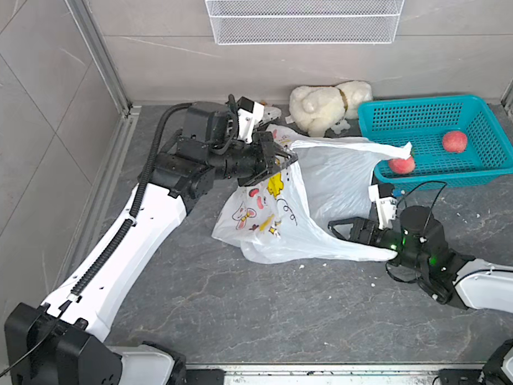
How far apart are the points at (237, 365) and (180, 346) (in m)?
0.122
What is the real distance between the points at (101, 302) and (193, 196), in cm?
16.7
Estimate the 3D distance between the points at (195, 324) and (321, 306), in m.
0.262
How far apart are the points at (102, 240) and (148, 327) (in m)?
0.453
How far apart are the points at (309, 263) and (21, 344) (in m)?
0.595
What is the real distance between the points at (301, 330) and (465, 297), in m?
0.350
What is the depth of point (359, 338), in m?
0.818
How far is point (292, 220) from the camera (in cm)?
74.8
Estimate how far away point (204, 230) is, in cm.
94.8
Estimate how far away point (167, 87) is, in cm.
123.5
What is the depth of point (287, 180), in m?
0.757
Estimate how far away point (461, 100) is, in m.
1.113
